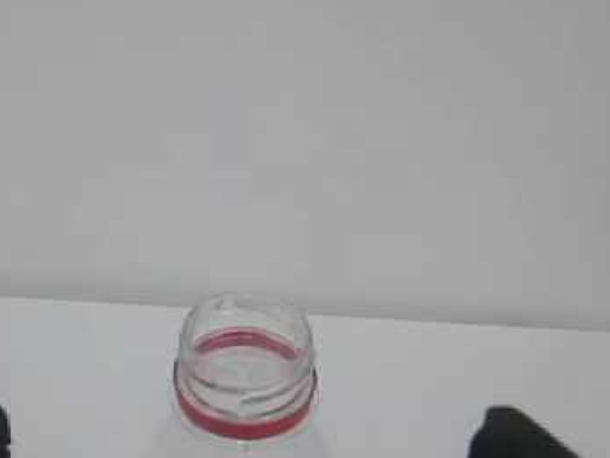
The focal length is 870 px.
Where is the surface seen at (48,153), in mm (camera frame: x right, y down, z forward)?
(-147, -43, 492)

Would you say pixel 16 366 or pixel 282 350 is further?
pixel 16 366

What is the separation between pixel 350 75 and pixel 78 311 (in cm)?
21.6

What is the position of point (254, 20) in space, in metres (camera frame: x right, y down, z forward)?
(-0.026, -0.107, 0.449)

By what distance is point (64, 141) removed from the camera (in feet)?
1.600

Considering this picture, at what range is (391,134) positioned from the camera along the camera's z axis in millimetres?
488

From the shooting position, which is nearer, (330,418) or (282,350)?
(282,350)

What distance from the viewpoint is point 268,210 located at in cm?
51.6

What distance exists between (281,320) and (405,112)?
0.300 metres

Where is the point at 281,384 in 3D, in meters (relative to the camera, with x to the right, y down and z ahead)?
(-0.005, 0.032, 0.177)

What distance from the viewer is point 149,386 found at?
1.560 ft

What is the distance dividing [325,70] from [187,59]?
73 mm

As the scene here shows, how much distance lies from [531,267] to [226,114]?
209mm

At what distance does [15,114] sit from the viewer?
47.7 cm

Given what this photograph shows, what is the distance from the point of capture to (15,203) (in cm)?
51.1

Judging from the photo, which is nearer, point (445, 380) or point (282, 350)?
point (282, 350)

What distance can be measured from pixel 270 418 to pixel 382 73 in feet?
1.043

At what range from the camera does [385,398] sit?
1.592ft

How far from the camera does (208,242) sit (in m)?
0.529

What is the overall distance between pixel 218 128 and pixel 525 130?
6.60 inches

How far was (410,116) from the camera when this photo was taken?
482 mm
